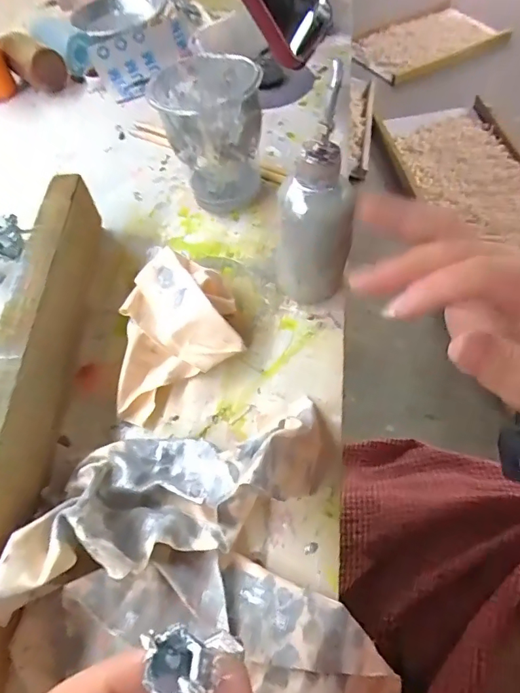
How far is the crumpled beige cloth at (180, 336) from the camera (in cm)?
24.3
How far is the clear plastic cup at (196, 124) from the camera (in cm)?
28.8
